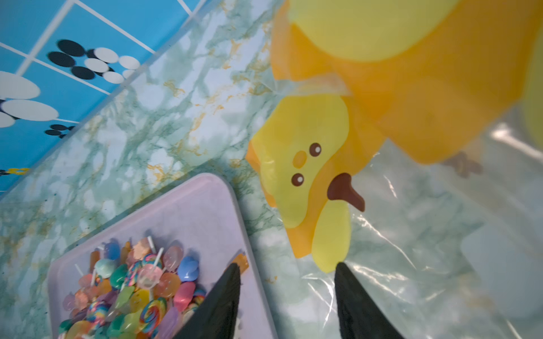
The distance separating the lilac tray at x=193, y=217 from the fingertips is 141 mm.
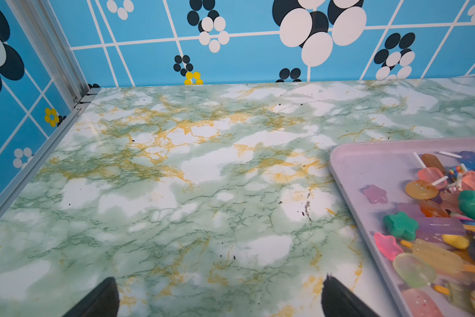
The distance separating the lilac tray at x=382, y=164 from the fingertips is 252 mm.
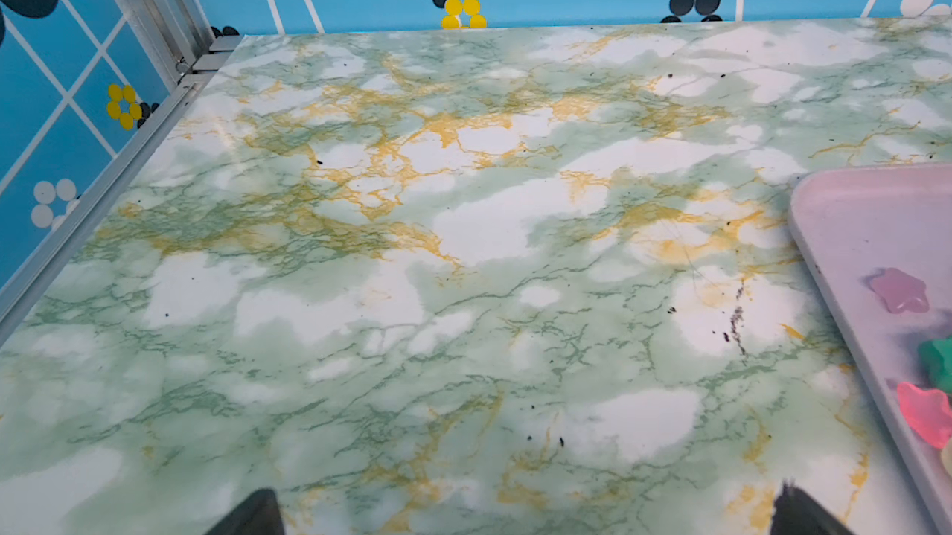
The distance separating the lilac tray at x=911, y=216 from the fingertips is 252 mm.
